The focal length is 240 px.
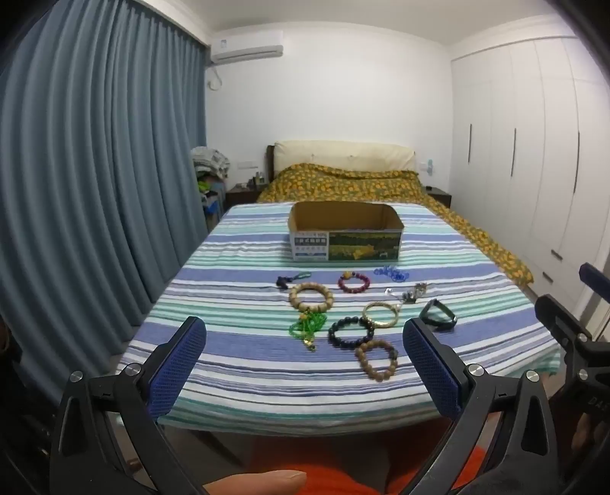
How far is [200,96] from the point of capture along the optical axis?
7.006 ft

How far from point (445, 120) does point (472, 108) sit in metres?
0.49

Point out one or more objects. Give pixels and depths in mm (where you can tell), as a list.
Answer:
- dark bead bracelet [351,331]
- purple bracelet [353,282]
- brown bead bracelet [376,359]
- open cardboard box [345,232]: 542 mm
- striped tabletop [236,366]: 312 mm
- pale wooden bracelet [310,296]

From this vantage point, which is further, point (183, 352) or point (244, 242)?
point (244, 242)

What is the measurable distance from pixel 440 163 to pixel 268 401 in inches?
128.30

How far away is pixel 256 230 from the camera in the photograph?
0.75m

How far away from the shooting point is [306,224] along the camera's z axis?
2.428 feet

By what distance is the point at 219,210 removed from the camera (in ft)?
8.11

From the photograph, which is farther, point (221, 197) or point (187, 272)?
point (221, 197)

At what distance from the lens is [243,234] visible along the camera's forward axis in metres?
0.73

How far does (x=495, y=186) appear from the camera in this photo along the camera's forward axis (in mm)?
1753

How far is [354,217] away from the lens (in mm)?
725

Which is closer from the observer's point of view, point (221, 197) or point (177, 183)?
point (177, 183)

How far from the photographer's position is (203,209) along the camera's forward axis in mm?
2124

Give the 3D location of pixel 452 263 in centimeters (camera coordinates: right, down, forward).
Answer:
(40.5, 3.0, 54.4)

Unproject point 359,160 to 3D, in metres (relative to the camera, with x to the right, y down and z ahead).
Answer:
(0.631, -1.023, 2.423)

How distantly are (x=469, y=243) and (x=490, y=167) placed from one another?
6.635 ft

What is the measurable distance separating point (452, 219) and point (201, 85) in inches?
116.62
